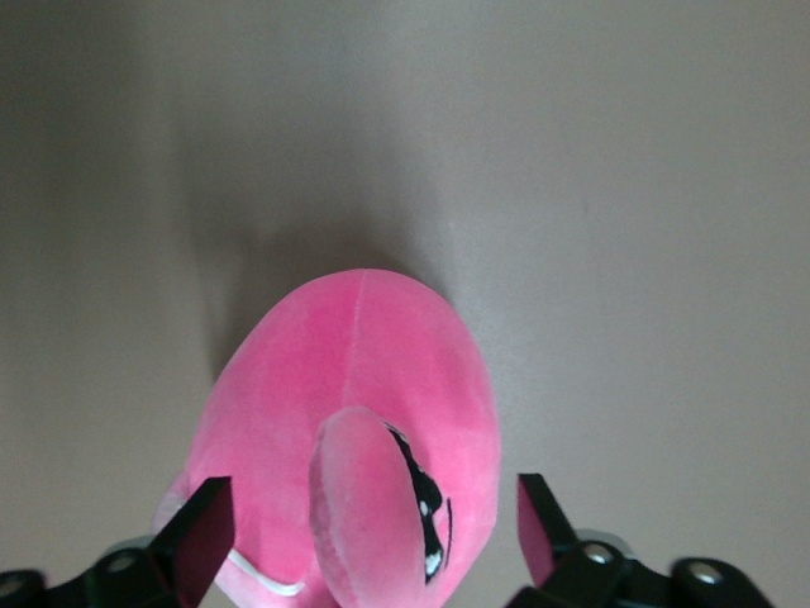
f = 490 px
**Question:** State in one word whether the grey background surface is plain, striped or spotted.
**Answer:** Plain

**Question:** Report the distance the toy at (342, 394) lies ahead of the fingertips along the gripper's heading. Use inches. Just the number.
**Answer:** 0.9

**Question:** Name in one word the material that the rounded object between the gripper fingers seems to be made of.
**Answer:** Fabric

**Question:** So is the toy at (342, 394) left of the fingers, or right of them?
**Answer:** left

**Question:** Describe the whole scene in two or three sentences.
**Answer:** A rounded pink plush toy with a lighter pink protruding part and black-and-white details rests against a plain grey surface. Two black gripper fingers with pinkish inner faces reach in from the bottom left and bottom right. A soft shadow falls on the surface beyond the toy.

